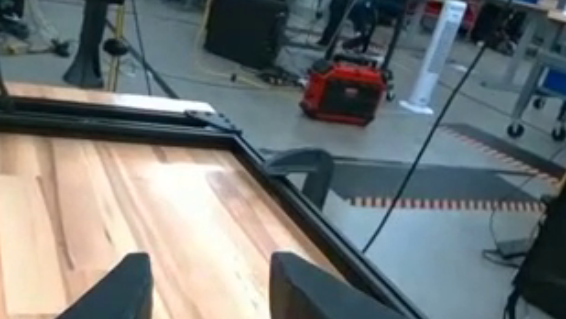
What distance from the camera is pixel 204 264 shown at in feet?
1.589

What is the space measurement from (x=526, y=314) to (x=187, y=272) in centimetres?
206.8

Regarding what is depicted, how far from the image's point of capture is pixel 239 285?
0.472 metres

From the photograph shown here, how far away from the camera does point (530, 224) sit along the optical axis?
310.5 cm

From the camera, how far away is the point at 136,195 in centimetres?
55.9

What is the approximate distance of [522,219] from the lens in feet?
10.347

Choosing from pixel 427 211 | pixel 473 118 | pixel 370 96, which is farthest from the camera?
pixel 473 118

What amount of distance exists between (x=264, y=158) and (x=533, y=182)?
342.0 cm

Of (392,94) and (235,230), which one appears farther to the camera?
(392,94)

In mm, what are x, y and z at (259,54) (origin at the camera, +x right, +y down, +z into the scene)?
(-182, -726, 4178)

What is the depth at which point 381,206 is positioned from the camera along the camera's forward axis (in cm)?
273.8

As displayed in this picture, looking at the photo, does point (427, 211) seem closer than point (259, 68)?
Yes

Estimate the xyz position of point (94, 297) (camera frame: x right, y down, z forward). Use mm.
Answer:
(-26, 19, 80)

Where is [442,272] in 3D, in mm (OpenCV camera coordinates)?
(581, 427, 2390)

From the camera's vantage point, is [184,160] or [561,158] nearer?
[184,160]

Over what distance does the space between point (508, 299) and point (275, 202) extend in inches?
76.03

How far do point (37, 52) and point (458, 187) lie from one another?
8.184 feet

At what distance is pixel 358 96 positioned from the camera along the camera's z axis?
3.713 meters

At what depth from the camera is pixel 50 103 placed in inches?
26.07

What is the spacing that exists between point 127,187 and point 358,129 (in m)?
3.225

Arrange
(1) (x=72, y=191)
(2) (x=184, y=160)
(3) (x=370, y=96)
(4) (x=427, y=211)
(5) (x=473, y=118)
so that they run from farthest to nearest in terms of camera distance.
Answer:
(5) (x=473, y=118) > (3) (x=370, y=96) > (4) (x=427, y=211) > (2) (x=184, y=160) > (1) (x=72, y=191)

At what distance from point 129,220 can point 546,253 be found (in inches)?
81.40

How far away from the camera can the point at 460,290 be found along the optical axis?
229.4cm
